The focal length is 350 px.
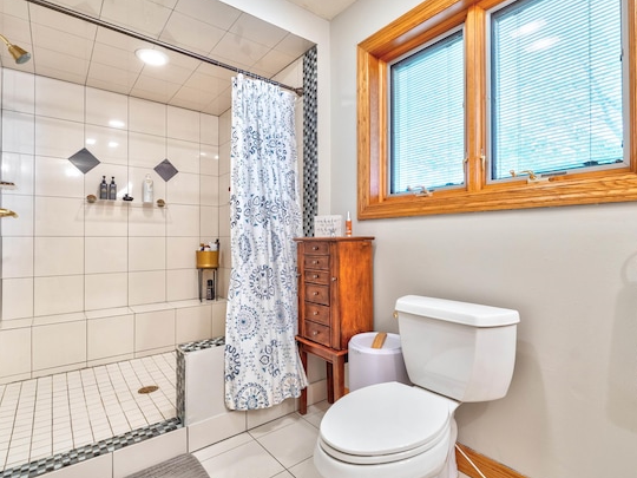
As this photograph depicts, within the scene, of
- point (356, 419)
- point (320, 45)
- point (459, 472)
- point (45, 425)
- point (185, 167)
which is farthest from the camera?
point (185, 167)

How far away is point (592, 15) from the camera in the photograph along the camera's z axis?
1.28 m

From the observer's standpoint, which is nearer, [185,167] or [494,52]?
[494,52]

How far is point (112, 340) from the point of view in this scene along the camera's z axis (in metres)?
2.81

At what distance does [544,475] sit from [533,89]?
5.12 feet

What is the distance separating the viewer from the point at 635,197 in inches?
42.5

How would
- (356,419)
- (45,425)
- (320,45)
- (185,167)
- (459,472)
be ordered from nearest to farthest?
(356,419) → (459,472) → (45,425) → (320,45) → (185,167)

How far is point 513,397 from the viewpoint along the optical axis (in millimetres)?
1399

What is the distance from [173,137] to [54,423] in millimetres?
2469

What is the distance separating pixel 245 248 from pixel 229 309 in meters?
0.34

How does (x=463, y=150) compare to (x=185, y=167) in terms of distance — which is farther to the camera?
(x=185, y=167)

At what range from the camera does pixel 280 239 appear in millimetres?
2072

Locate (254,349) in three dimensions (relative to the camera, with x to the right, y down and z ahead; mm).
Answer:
(-345, 602, 1907)

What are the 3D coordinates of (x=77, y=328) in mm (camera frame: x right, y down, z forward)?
(-1795, 669, 2677)

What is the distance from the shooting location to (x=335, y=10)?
219cm

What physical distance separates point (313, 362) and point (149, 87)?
103 inches

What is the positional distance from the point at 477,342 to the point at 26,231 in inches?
126

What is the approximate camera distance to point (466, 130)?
5.35 ft

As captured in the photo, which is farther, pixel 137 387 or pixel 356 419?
pixel 137 387

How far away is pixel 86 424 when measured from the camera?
188 cm

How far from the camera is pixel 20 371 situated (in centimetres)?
247

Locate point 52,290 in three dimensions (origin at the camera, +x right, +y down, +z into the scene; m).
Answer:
(-2.08, 0.41, 2.82)

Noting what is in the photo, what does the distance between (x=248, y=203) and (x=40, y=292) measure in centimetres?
202
